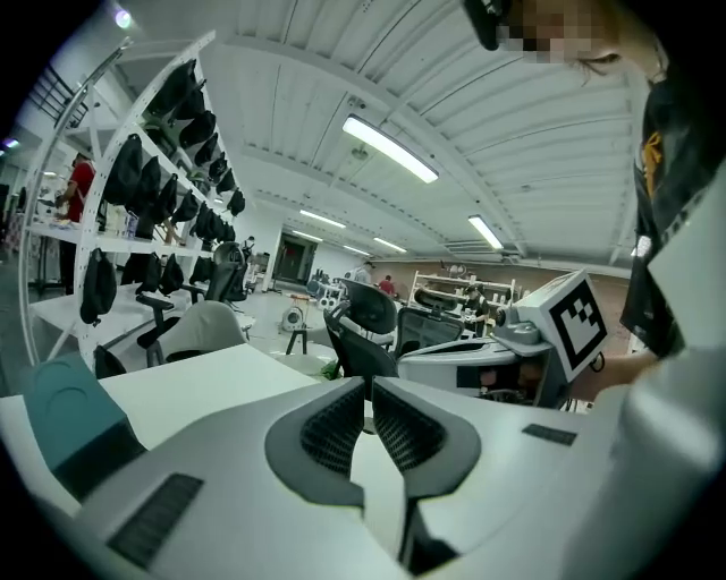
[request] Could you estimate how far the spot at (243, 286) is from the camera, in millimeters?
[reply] 2717 millimeters
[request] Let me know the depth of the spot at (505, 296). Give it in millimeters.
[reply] 3143 millimeters
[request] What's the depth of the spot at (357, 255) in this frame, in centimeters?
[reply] 472.5 centimeters
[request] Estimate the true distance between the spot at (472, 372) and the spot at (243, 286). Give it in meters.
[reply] 3.473 meters
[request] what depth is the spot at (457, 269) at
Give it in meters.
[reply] 4.174 meters
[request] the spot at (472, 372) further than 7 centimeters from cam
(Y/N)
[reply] Y
